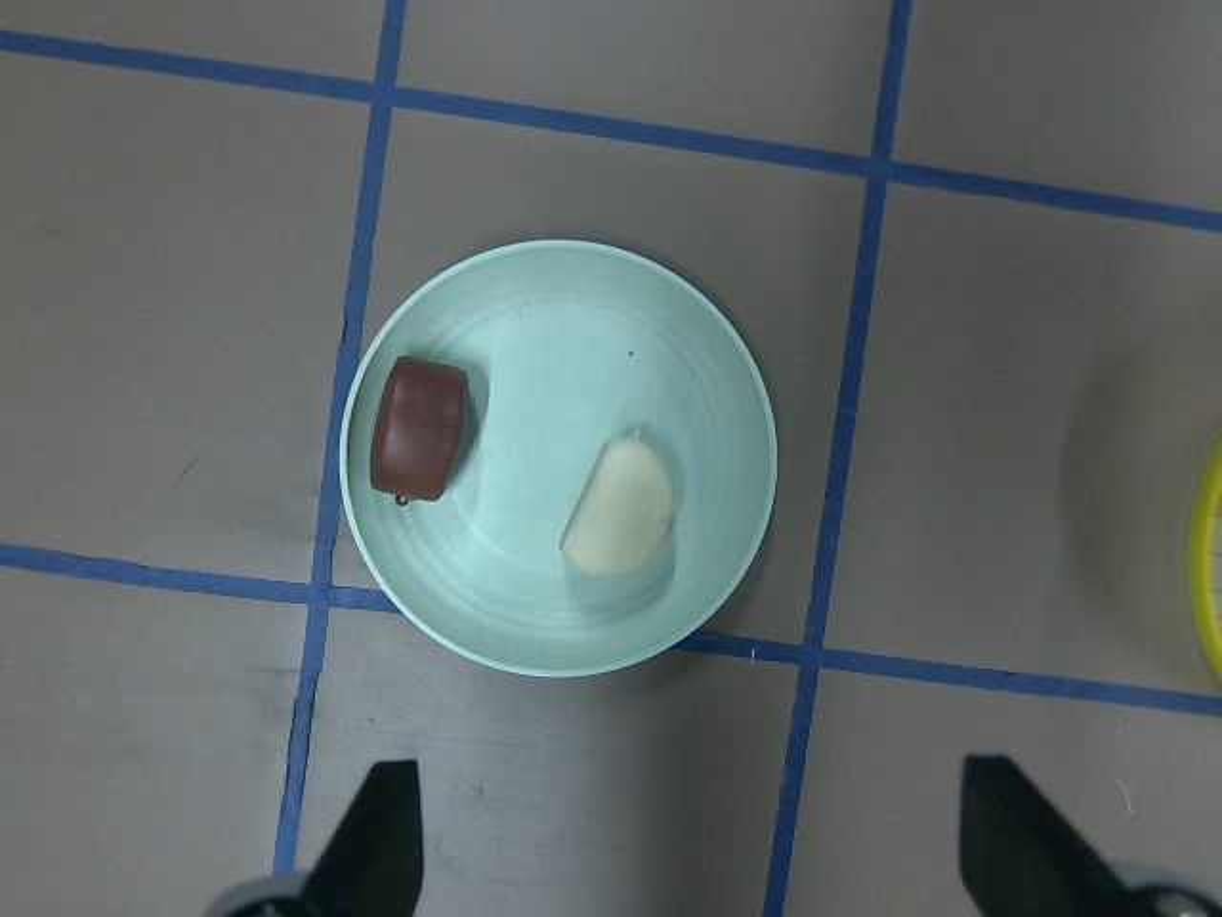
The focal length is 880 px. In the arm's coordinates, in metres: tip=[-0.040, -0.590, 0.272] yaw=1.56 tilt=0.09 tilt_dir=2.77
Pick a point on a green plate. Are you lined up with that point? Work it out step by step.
Green plate: at (583, 344)
Spot straight below the gripper: (629, 577)
Offset right in the image ≈ -0.019 m
Offset up in the image ≈ 0.107 m
Image right, in the arm's axes = (cos(yaw), sin(yaw)) = (cos(1.56), sin(1.56)) = (0.011, 1.000)
Image up, in the arm's axes = (-sin(yaw), cos(yaw)) = (-1.000, 0.011)
Move = offset right · image right + offset up · image up = -0.019 · (0.011, 1.000) + 0.107 · (-1.000, 0.011) = (-0.107, -0.018) m
Target = tip + move = (-0.040, -0.590) + (-0.107, -0.018) = (-0.147, -0.608) m
Distance to move = √((-0.107)² + (-0.018)²) = 0.109 m
Lined up (within 0.02 m)? 0.109 ≥ 0.02, so no
